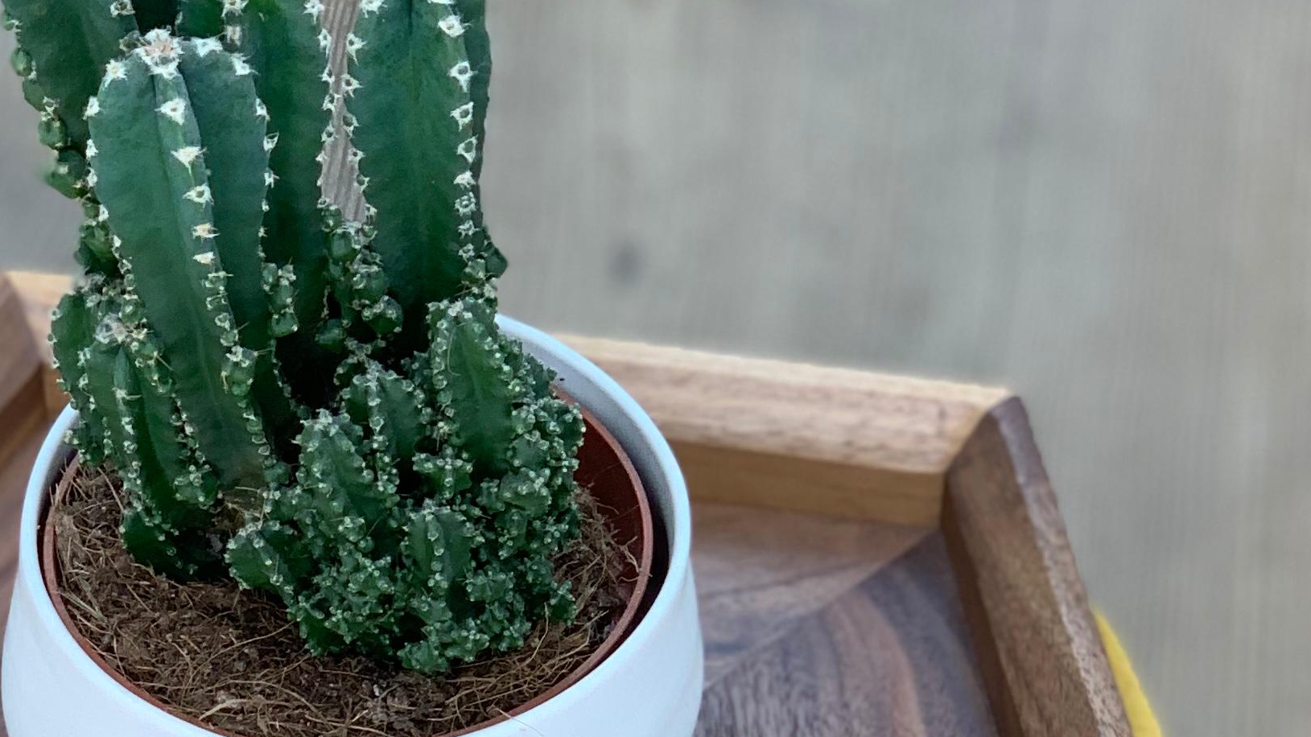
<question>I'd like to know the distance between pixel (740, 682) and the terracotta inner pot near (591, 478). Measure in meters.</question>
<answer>approximately 0.086m</answer>
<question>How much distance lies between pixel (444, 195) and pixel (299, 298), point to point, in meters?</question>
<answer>approximately 0.035m</answer>
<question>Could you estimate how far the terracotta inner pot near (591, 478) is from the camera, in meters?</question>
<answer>approximately 0.924m</answer>
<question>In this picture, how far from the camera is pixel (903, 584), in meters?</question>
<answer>approximately 1.013m</answer>
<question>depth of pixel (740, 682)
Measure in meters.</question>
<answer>approximately 0.995m</answer>
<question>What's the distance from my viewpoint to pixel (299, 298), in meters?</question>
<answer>approximately 0.878m</answer>
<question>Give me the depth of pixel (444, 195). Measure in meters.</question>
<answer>approximately 0.860m</answer>
